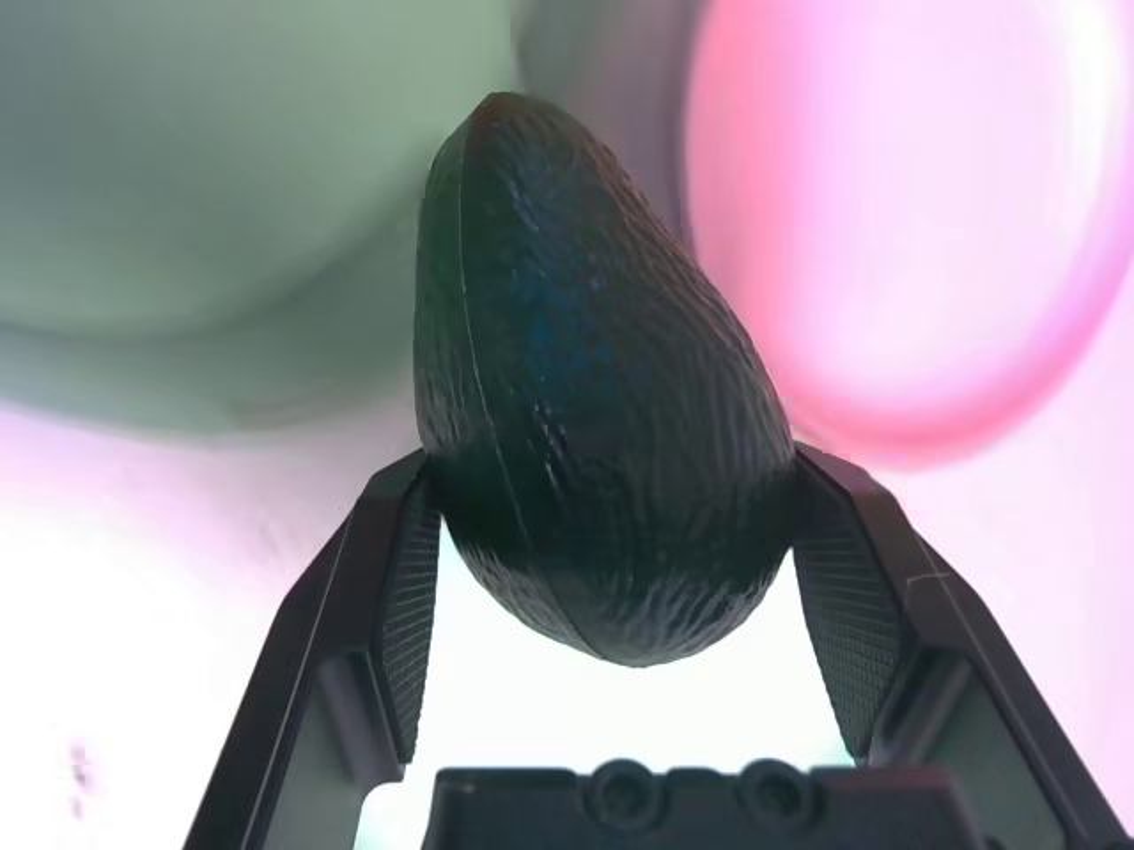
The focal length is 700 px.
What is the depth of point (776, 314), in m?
0.207
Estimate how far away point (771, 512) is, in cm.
11.4
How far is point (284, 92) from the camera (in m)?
0.159
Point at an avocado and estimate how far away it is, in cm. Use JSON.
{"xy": [605, 429], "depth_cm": 9.9}
